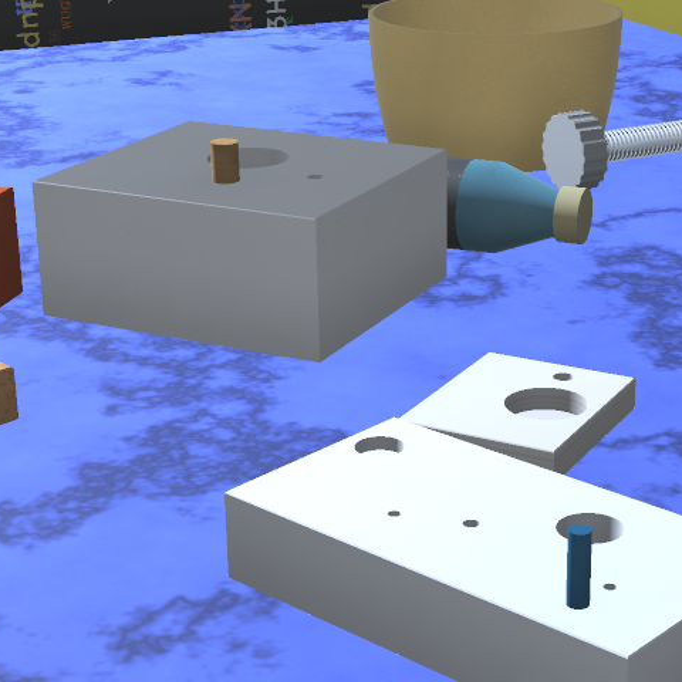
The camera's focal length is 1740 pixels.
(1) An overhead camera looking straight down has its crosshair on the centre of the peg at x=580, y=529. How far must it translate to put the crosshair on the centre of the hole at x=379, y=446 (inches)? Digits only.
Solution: 5.1
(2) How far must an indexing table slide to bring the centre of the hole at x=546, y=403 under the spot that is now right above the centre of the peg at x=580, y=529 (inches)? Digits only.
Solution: 7.9
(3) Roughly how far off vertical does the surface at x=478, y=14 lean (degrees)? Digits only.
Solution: 3
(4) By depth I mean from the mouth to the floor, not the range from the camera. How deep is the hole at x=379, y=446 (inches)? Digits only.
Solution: 0.2
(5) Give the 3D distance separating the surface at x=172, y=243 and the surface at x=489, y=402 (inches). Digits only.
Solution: 7.3
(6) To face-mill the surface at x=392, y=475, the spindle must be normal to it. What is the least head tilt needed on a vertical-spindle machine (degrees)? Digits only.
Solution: 0
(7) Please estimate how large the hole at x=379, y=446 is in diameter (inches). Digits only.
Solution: 0.7
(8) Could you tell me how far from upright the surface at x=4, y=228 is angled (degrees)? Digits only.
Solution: 0
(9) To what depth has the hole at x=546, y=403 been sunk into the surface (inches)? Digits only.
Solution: 0.4
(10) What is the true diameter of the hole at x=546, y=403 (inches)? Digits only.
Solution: 1.4
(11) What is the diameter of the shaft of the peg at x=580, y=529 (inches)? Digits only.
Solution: 0.3
